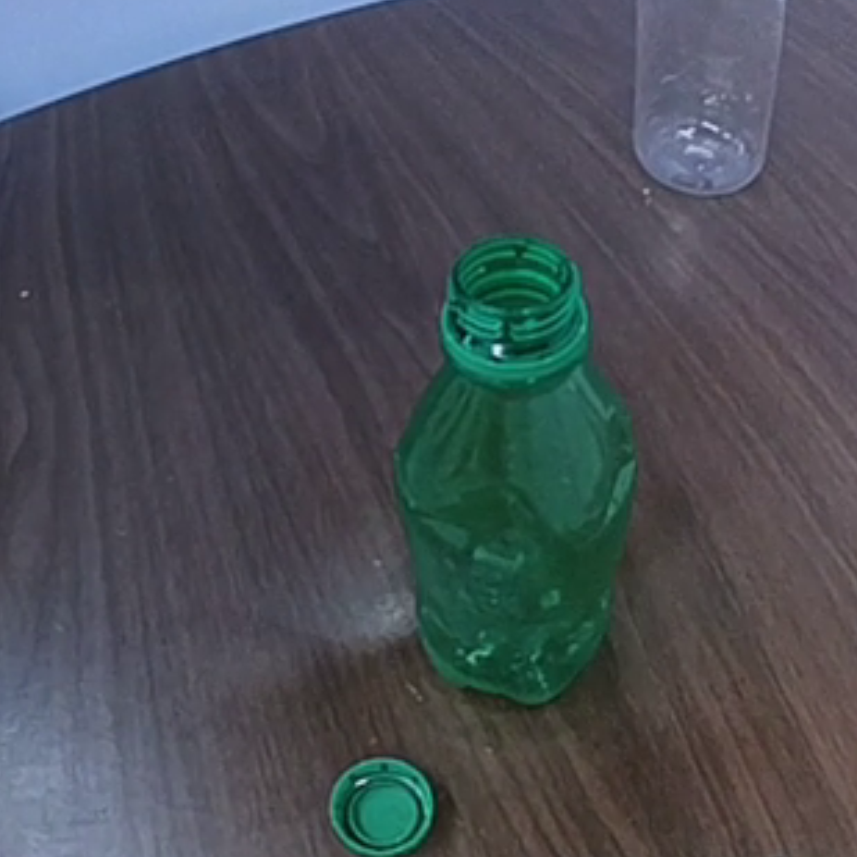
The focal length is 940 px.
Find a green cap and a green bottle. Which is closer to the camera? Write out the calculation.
Green cap: pixel (384, 800), depth ≈ 27.4 cm
Green bottle: pixel (520, 461), depth ≈ 20.2 cm
Compare the depths: 20.2 < 27.4
Answer: green bottle
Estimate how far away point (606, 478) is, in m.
0.211
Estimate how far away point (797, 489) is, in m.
0.316
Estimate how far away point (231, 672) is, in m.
0.315
